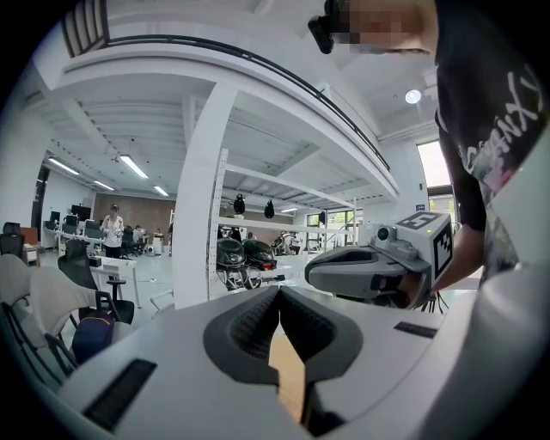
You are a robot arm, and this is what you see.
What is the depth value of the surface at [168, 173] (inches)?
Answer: It's roughly 122.7in from the lens.
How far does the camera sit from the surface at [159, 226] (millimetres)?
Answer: The camera is 4255mm from the surface at [159, 226].
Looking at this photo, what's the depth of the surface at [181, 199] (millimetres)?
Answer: About 703mm from the camera.
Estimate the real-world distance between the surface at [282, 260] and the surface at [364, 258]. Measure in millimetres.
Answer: It comes to 1438mm.
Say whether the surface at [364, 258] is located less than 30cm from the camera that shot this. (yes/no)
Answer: yes
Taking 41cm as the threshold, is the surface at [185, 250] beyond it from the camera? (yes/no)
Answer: yes
